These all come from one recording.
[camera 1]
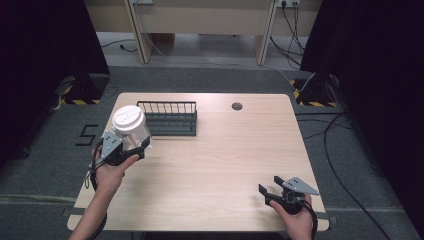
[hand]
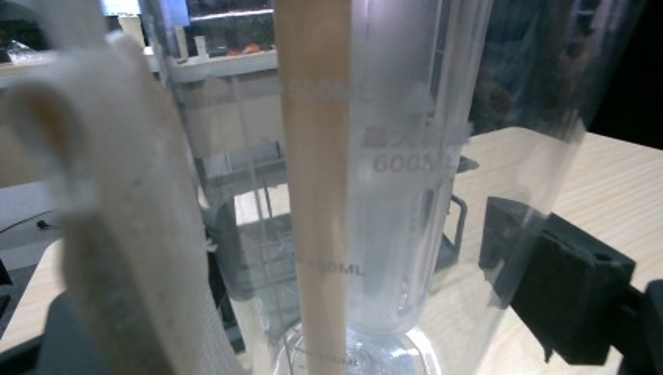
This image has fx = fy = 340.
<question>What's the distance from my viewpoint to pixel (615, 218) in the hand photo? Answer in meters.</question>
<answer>about 0.37 meters</answer>
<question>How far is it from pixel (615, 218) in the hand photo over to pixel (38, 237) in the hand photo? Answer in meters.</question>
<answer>about 2.03 meters</answer>
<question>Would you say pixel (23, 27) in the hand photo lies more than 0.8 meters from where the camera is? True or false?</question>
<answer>true</answer>
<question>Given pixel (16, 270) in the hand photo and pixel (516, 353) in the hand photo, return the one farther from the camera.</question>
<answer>pixel (16, 270) in the hand photo</answer>
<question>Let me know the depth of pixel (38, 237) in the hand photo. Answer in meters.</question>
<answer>about 1.53 meters</answer>
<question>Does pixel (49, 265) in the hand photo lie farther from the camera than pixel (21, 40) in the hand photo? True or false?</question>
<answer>false</answer>
